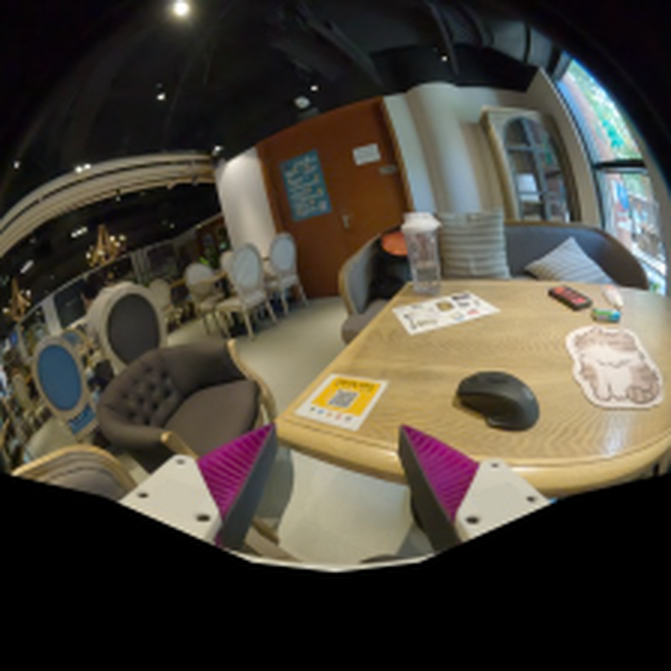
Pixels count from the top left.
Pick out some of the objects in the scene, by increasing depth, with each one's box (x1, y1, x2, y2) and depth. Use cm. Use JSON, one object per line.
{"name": "black computer mouse", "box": [458, 371, 539, 431], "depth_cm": 23.5}
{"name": "yellow QR code card", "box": [297, 374, 386, 431], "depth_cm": 36.5}
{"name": "white printed paper", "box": [392, 294, 497, 336], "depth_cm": 55.4}
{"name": "clear plastic bottle", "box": [401, 213, 440, 297], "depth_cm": 58.9}
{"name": "brown tufted armchair", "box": [96, 338, 276, 473], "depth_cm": 100.4}
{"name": "round back chair", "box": [99, 285, 168, 371], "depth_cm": 120.0}
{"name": "striped pillow", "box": [437, 210, 509, 279], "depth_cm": 128.7}
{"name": "white printed paper", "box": [353, 144, 380, 165], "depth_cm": 251.3}
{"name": "round back chair", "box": [231, 243, 267, 303], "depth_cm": 266.5}
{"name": "brown wooden door", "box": [258, 99, 410, 297], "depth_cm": 279.5}
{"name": "round back chair", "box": [270, 234, 297, 279], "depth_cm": 310.9}
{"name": "round back chair", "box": [186, 264, 216, 300], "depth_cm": 314.8}

